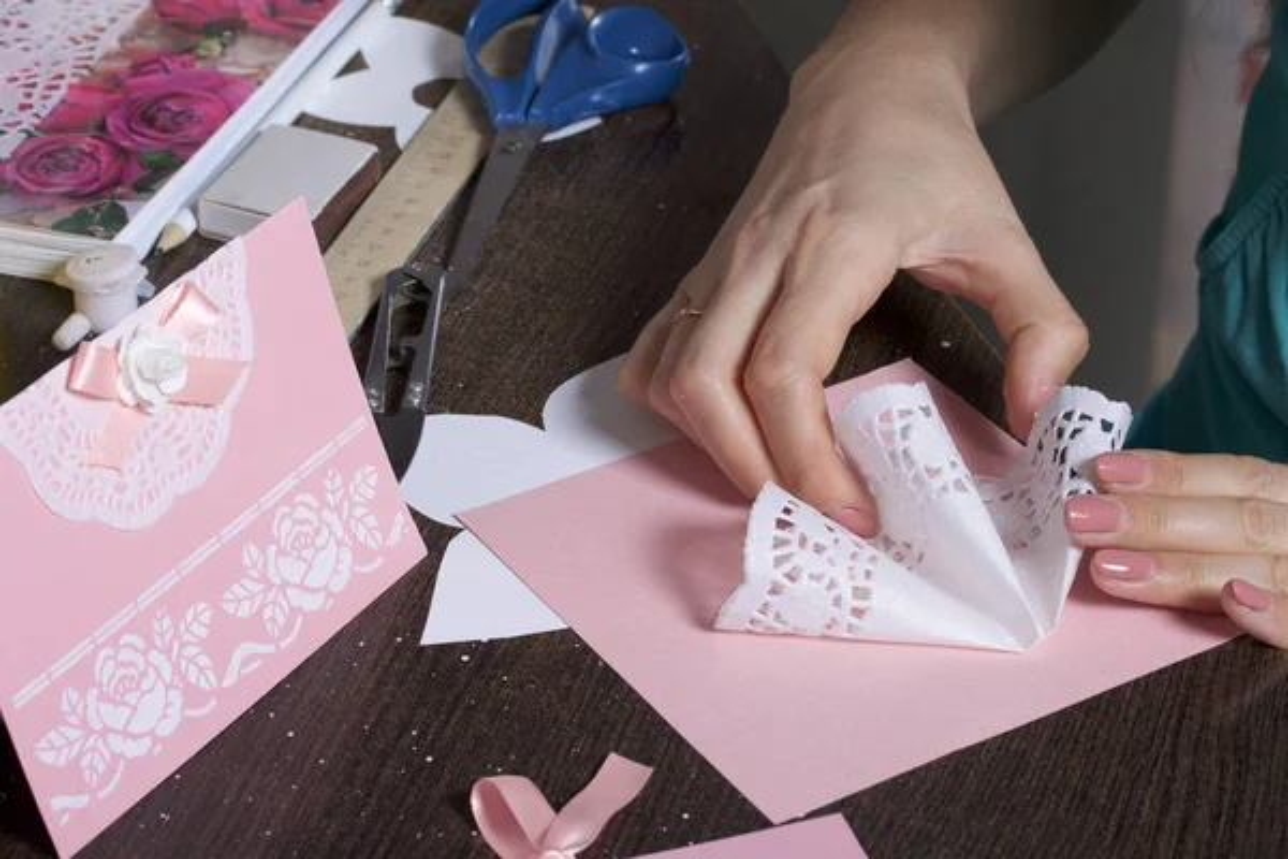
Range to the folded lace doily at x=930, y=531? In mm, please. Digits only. 658
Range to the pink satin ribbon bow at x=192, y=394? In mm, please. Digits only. 599
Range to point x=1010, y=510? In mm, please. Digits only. 681
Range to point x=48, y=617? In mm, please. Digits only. 578
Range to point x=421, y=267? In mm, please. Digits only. 768
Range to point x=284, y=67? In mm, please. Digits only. 846
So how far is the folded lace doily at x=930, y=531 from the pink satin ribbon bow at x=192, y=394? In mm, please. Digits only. 201
